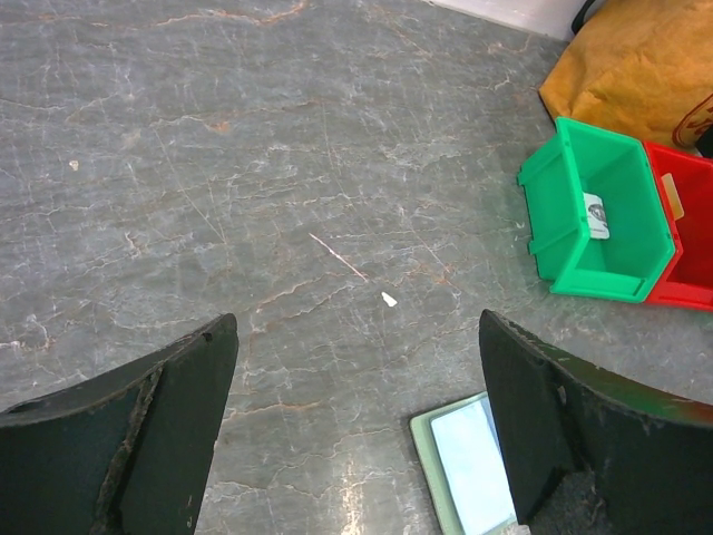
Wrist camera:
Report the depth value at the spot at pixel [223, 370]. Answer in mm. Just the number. 134
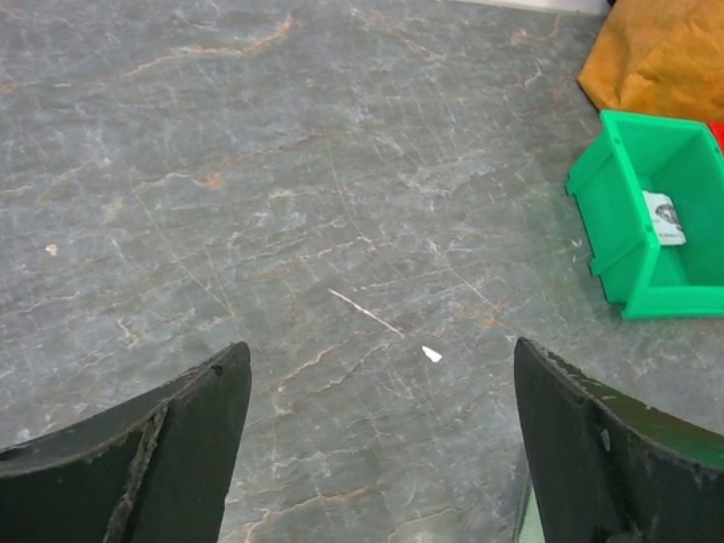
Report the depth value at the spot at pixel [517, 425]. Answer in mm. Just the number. 392
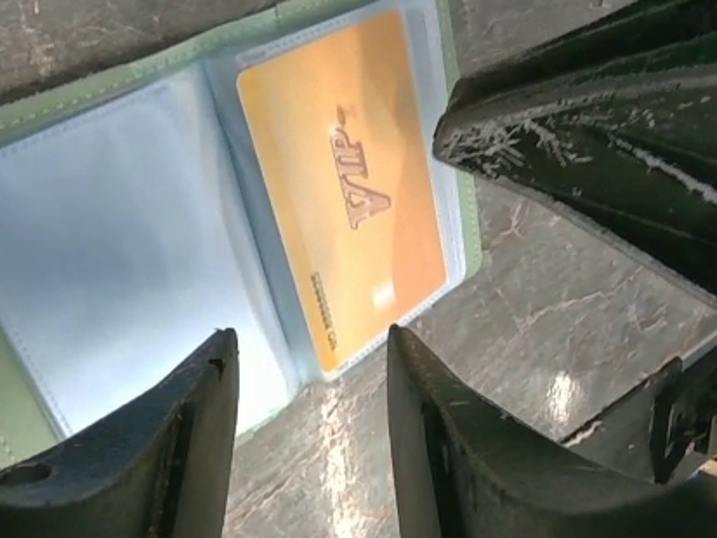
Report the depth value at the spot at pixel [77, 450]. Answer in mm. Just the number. 82
